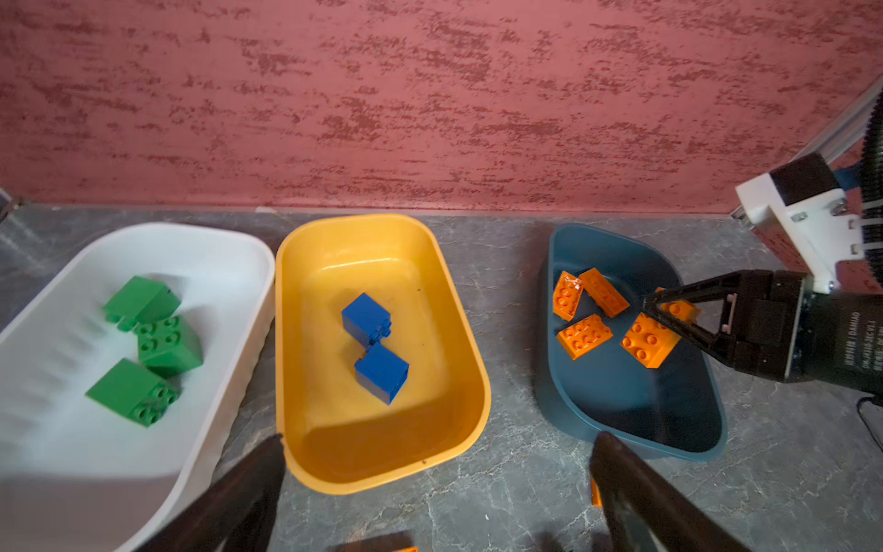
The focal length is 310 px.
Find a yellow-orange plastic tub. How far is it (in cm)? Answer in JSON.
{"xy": [357, 443], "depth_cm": 27.4}
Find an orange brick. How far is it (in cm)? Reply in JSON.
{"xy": [587, 334], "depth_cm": 36.6}
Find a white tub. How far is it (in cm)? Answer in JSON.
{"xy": [99, 478], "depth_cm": 23.4}
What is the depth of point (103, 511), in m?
0.222
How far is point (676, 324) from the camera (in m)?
0.259
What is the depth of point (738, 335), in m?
0.216
